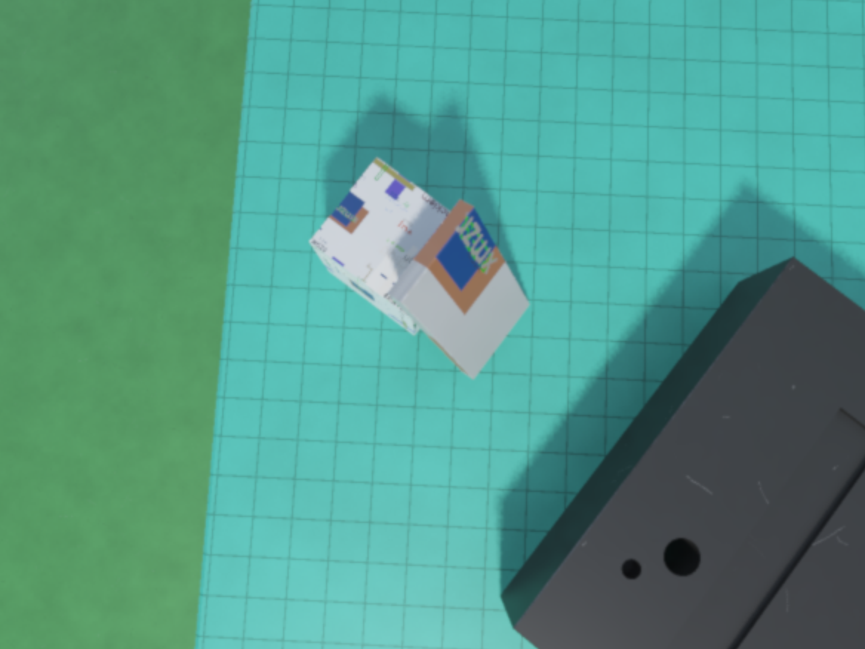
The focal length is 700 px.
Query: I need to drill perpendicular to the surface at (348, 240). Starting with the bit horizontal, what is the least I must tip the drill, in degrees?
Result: 90
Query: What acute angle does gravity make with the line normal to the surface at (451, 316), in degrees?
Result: 63
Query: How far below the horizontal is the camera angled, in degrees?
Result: 82
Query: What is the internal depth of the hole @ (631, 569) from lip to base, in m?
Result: 0.011
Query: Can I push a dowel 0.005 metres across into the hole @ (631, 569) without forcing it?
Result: Yes.
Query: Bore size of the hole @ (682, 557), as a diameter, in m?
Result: 0.015
